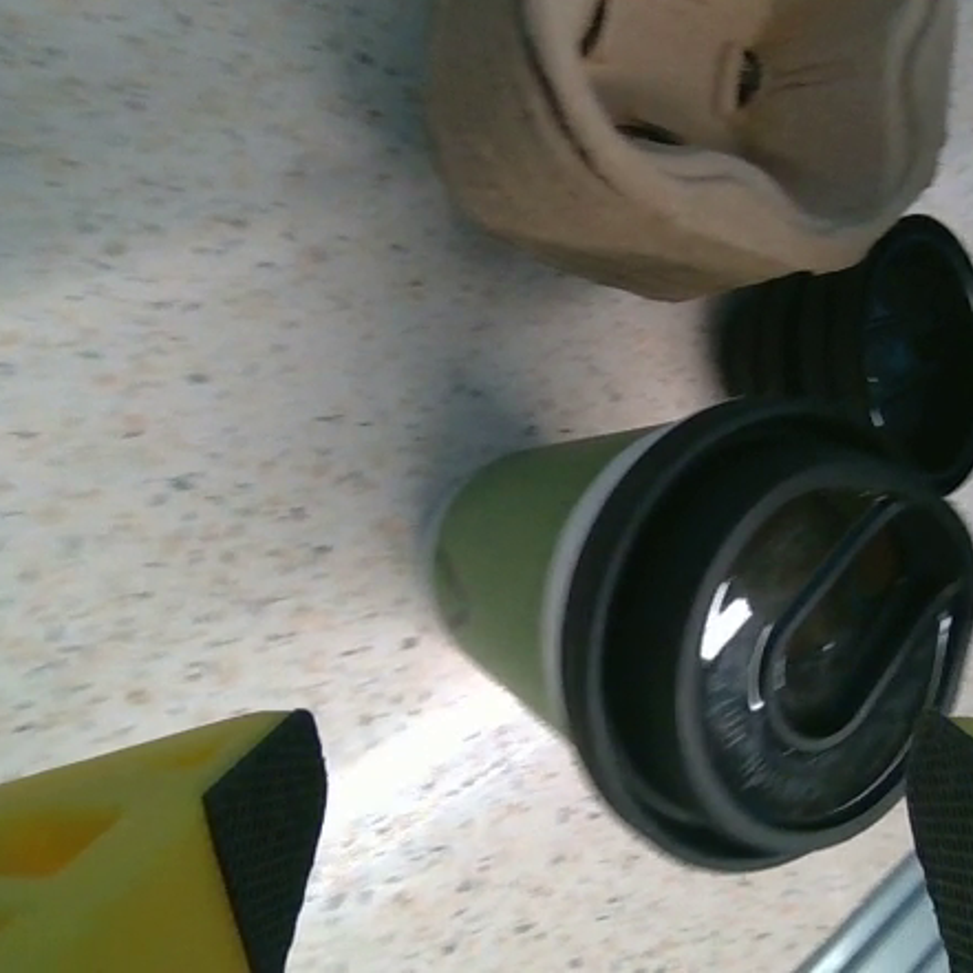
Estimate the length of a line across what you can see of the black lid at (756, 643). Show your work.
Real span ~ 8.3 cm
Endpoints: (649, 835), (870, 439)
Span in the image = sqrt((870 - 649)**2 + (835 - 439)**2) = 453 px
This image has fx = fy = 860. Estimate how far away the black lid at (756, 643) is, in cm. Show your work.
Depth = focal length * real span / span in the image = 860 * 8.3 / 453 = 15.8 cm
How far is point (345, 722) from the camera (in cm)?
23.1
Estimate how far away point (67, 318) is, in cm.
19.8
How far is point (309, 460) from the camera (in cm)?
22.7
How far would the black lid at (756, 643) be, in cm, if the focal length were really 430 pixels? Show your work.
Depth = focal length * real span / span in the image = 430 * 8.3 / 453 = 7.9 cm
